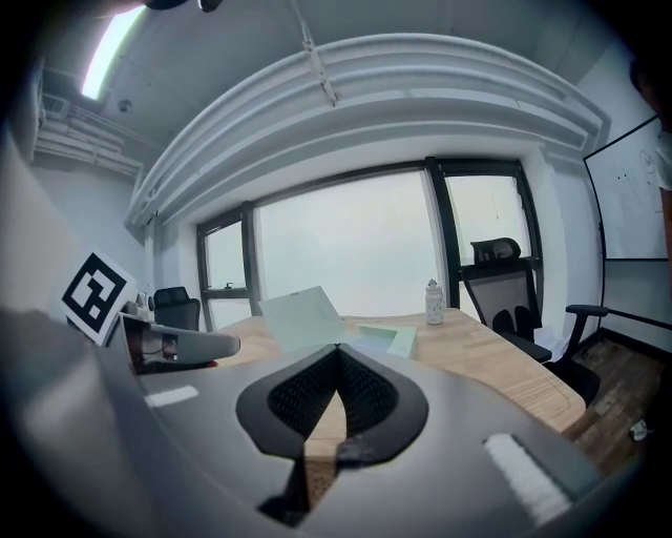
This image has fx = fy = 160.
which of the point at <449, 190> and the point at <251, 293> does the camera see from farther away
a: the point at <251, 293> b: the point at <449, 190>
a
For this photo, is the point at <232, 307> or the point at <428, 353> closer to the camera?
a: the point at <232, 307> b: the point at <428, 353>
b
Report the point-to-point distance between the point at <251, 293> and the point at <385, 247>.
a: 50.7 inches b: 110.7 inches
a
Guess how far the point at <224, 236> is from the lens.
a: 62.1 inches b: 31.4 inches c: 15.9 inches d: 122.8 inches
a
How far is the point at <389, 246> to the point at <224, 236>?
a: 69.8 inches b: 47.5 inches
a
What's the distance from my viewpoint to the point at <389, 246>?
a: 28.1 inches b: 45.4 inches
b
